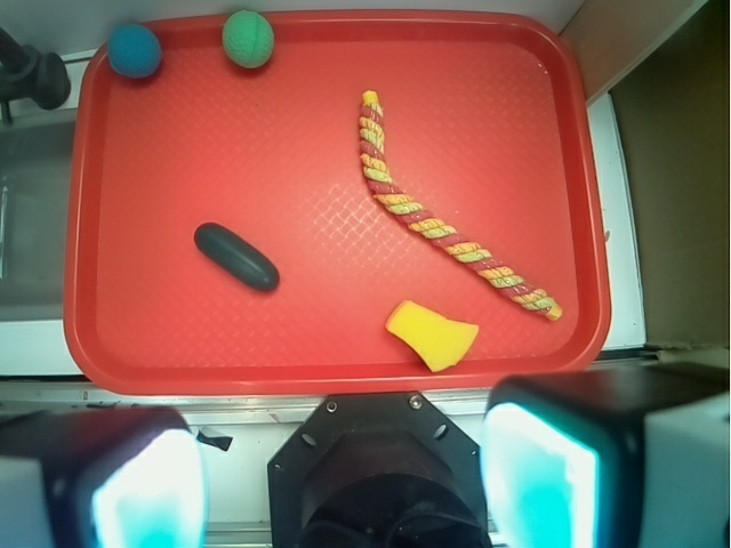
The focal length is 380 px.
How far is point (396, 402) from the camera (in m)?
0.26
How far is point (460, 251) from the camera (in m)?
0.28
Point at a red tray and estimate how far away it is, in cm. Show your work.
Location: (330, 371)
Opposite edges: (69, 210), (597, 194)
Apparent span = sqrt((597 - 69)^2 + (210 - 194)^2) = 528 px
Real span ≈ 41.4 cm
Distance from the camera = focal length * real span / apparent span = 380 * 41.4 / 528 = 29.8 cm
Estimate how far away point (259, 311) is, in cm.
28.6
